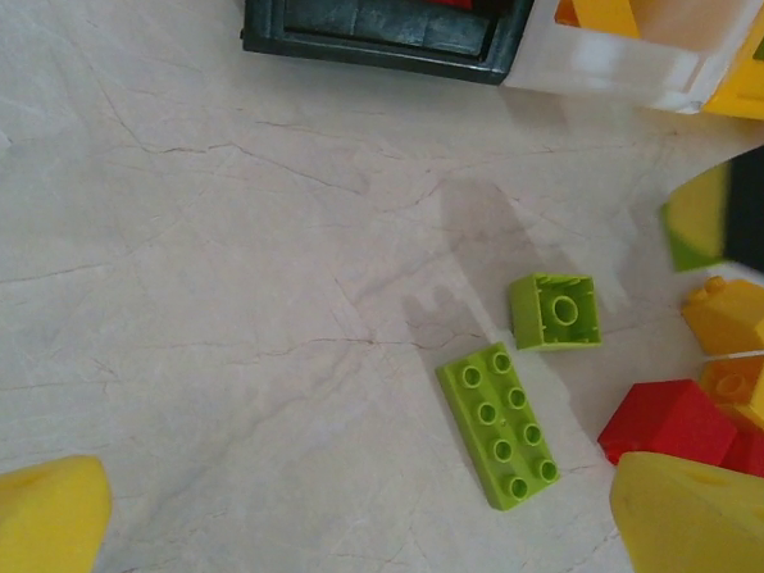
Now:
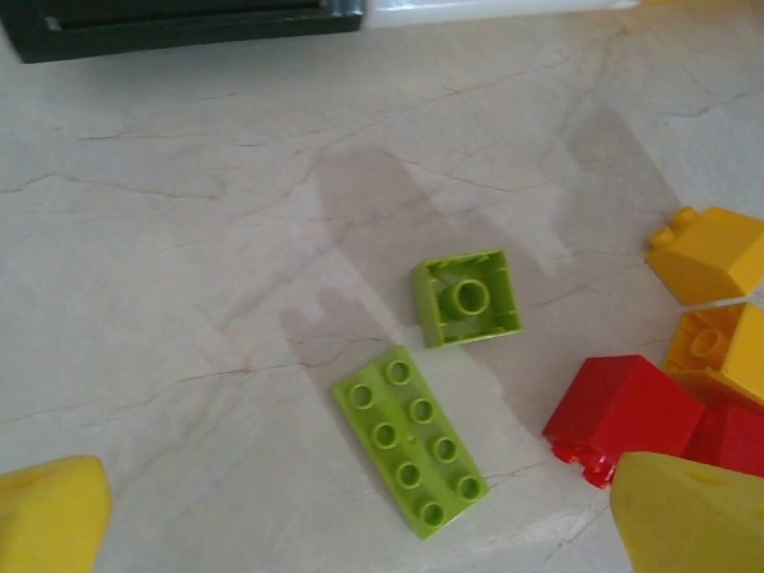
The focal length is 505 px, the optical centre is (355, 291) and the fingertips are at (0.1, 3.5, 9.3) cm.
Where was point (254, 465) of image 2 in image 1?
[368, 425]
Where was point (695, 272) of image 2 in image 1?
[725, 326]
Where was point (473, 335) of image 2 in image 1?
[565, 341]
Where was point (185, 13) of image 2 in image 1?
[378, 40]
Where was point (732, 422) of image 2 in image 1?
[757, 448]
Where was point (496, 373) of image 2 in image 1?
[565, 383]
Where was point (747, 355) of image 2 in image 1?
out of view
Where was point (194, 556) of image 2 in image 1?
[308, 497]
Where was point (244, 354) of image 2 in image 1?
[370, 327]
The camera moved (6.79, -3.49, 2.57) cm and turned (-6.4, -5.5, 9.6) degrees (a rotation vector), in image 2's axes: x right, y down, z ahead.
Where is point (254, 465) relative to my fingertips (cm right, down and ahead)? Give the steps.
Same point in image 1: (368, 425)
Lens distortion: small
With the camera's turn undone = (368, 425) rotated by (6.4, 5.5, -9.6) degrees = (433, 359)
Shift in x = 433 − 254 = 179 px
Pixels from centre = 433 − 355 = 78 px
Depth = (focal length × move right − pixels from centre × move ahead) / shift = (505 × 6.79 − 78 × 2.57) / 179 = (3428.95 − 200.46) / 179 = 3228.49 / 179 = 18.0 cm
Right of the camera = (x − centre x) × depth / focal length = (254 − 355) × 18.0 / 505 = -3.6 cm
Down from the camera = (y − centre y) × depth / focal length = (465 − 291) × 18.0 / 505 = 6.2 cm
Offset = (right, down, depth) − fingertips = (-3.6, 6.2, 18.0) − (0.1, 3.5, 9.3) = (-3.7, 2.7, 8.7) cm
Would the fingertips close on that exact spot? no
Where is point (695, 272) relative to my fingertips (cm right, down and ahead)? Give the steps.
Same point in image 1: (725, 326)
Lens distortion: small
With the camera's turn undone = (725, 326) rotated by (6.4, 5.5, -9.6) degrees = (803, 198)
Shift in x = 803 − 695 = 108 px
Pixels from centre = 803 − 355 = 448 px
Depth = (focal length × move right − pixels from centre × move ahead) / shift = (505 × 6.79 − 448 × 2.57) / 108 = (3428.95 − 1151.36) / 108 = 2277.59 / 108 = 21.1 cm
Right of the camera ≈ 14.4 cm
Down from the camera ≈ -0.8 cm
Offset = (right, down, depth) − fingertips = (14.4, -0.8, 21.1) − (0.1, 3.5, 9.3) = (14.3, -4.3, 11.8) cm
Would the fingertips close on that exact spot? no
